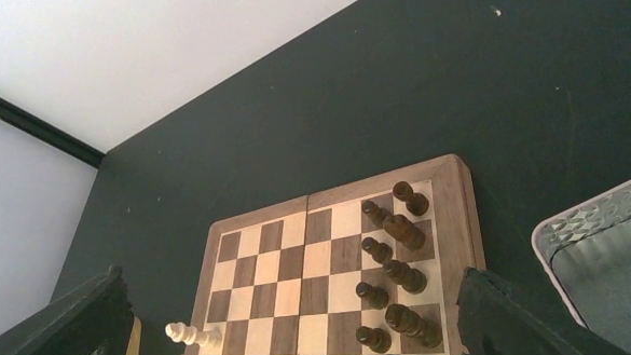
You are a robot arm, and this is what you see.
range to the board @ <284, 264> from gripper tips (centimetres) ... 30
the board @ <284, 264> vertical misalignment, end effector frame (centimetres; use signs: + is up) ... -19
